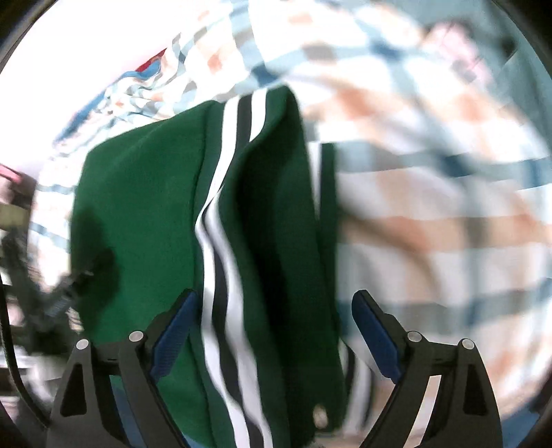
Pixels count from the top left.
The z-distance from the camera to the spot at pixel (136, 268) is 13.0 centimetres.
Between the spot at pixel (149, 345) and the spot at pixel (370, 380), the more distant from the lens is the spot at pixel (370, 380).
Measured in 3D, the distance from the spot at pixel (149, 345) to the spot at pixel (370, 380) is 12.6 centimetres.
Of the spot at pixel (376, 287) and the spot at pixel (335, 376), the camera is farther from the spot at pixel (376, 287).
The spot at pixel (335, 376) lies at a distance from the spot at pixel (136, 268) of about 14.8 centimetres.
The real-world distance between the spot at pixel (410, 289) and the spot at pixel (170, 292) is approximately 15.1 centimetres.
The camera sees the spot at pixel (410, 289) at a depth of 10.8 centimetres.
